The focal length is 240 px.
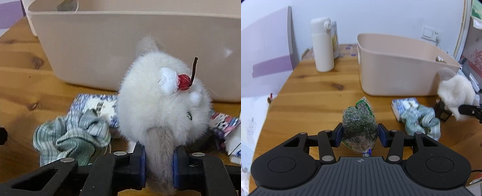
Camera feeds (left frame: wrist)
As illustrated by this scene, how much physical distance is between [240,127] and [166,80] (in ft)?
0.410

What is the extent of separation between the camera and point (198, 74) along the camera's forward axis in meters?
0.237

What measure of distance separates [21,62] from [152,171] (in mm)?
374

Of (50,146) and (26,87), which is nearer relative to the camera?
(50,146)

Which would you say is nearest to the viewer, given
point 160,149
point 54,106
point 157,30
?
point 160,149

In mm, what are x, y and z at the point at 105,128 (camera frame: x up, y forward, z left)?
(-27, 211, 14)

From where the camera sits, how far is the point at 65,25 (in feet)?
0.798

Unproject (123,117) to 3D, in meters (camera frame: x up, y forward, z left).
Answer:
(-0.011, 0.133, -0.002)

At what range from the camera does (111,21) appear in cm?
21.9

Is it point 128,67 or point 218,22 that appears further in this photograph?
point 128,67

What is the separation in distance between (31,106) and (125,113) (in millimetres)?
230

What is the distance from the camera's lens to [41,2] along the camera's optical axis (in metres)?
0.302

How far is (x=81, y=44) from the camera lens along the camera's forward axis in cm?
26.0

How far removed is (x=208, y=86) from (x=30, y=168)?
0.214 metres

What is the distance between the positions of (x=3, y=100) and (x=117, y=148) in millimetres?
209

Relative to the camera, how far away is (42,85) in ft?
1.161

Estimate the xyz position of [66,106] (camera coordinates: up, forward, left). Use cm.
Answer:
(-1.1, 31.1, 7.0)

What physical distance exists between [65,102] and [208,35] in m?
0.201

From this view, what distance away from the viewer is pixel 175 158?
104 mm

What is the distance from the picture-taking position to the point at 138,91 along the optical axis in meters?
0.127

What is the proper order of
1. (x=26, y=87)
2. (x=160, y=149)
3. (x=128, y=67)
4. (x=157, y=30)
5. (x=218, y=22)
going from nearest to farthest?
1. (x=160, y=149)
2. (x=218, y=22)
3. (x=157, y=30)
4. (x=128, y=67)
5. (x=26, y=87)

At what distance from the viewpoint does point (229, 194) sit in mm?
64

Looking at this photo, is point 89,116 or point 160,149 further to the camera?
point 89,116
